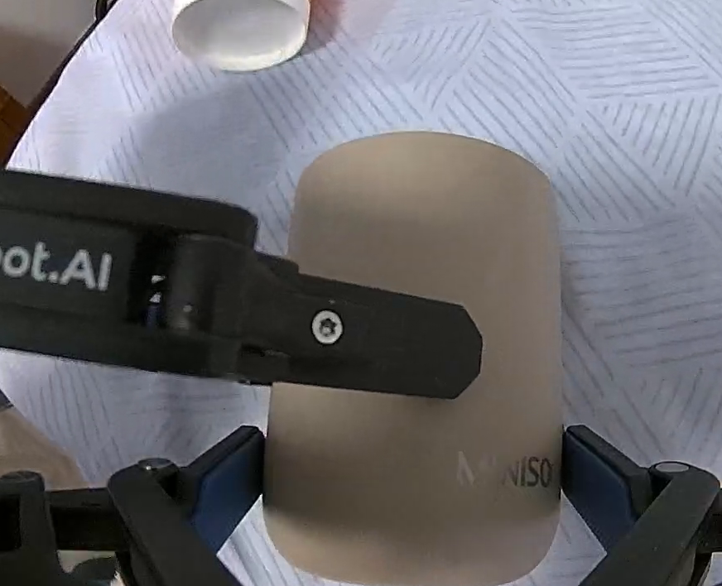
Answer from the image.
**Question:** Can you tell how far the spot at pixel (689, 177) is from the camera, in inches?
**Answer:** 7.5

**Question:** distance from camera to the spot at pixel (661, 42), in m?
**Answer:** 0.211

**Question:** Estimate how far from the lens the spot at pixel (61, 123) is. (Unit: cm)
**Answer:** 29.5

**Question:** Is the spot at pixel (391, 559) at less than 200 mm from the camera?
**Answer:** yes

